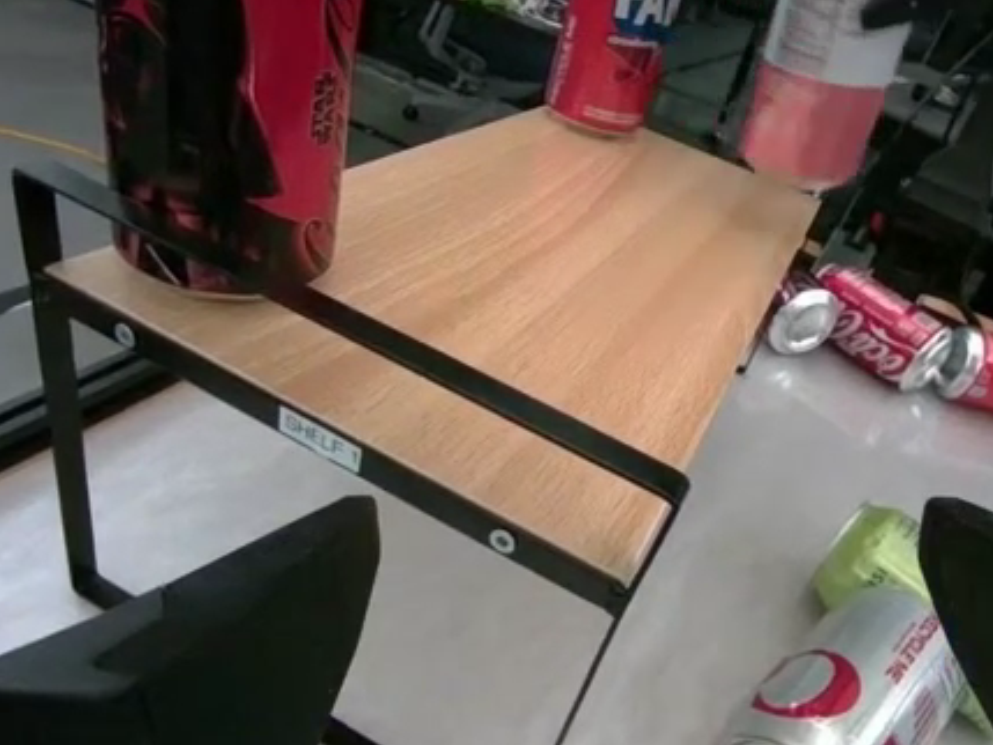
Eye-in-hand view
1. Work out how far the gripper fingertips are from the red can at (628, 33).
roughly 40.9 centimeters
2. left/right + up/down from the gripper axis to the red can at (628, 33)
right by 2.0 centimeters, then up by 10.7 centimeters
